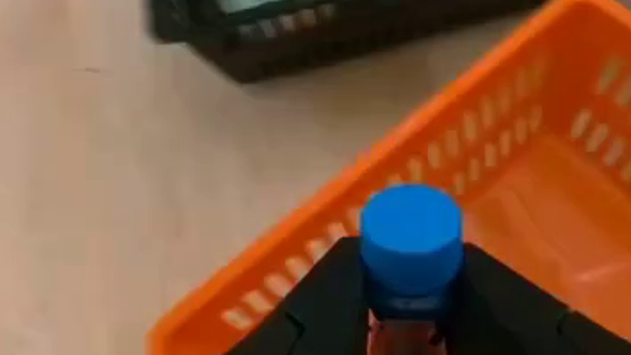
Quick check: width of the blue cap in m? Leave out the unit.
0.015
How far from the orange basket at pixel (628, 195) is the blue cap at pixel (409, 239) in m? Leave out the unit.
0.126
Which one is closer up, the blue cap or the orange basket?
blue cap
